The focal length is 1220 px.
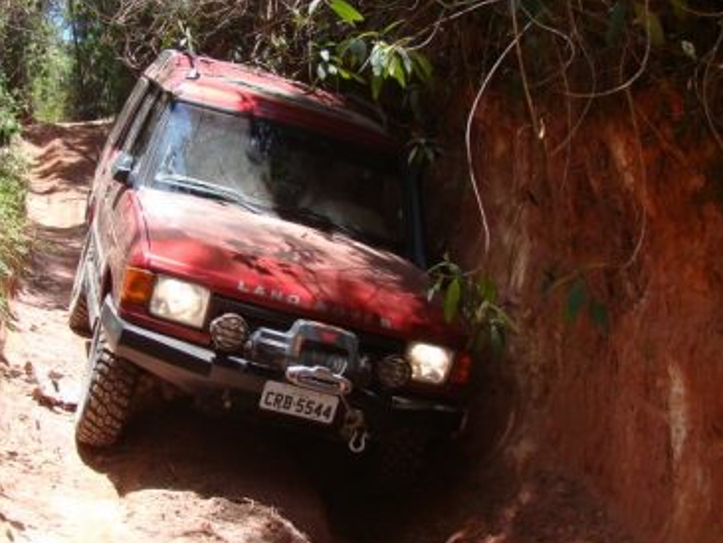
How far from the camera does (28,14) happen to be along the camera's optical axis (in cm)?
1345

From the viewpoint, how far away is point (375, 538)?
6.34m

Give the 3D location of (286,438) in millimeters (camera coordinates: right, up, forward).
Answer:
(-416, -919, 6728)

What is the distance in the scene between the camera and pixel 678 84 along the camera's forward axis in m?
5.13

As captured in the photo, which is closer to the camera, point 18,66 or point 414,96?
point 414,96

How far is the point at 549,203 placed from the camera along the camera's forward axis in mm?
6481

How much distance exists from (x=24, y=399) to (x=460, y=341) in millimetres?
2584

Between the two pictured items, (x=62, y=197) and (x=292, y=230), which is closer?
(x=292, y=230)

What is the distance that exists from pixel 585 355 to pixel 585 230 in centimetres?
61

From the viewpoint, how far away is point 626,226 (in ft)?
19.1

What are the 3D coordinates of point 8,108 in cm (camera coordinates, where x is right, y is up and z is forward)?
(-352, 163, 1193)

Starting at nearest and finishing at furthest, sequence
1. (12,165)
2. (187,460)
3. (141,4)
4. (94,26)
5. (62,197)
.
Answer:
(187,460) → (141,4) → (12,165) → (62,197) → (94,26)

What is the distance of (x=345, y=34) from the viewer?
8.11m

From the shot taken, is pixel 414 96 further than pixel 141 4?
No

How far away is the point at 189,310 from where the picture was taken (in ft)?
18.2

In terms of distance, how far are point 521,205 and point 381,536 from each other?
6.41 feet

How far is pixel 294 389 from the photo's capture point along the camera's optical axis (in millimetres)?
5486

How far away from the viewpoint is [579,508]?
5788 millimetres

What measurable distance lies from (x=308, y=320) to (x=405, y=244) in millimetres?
1390

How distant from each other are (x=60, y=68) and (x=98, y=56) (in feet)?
6.90

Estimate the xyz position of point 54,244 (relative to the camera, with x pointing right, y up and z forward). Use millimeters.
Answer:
(-2923, 254, 11445)

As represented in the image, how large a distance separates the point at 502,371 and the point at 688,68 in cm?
227

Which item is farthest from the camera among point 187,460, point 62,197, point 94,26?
point 94,26
